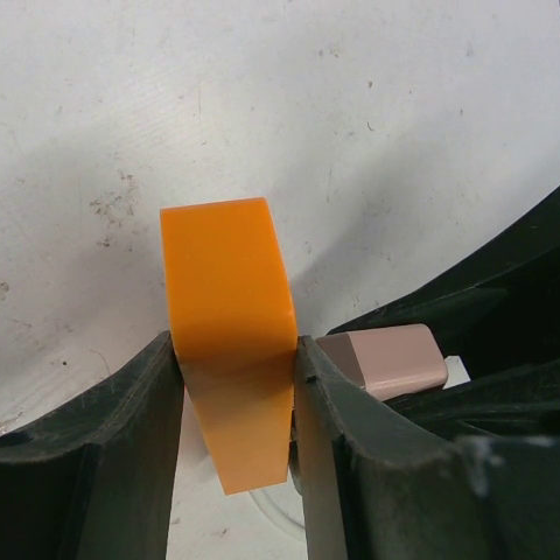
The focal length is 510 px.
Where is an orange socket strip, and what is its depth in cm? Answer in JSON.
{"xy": [232, 321], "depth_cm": 12.3}
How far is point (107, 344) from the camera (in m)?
0.238
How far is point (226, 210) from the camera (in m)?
0.141
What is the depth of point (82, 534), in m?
0.062
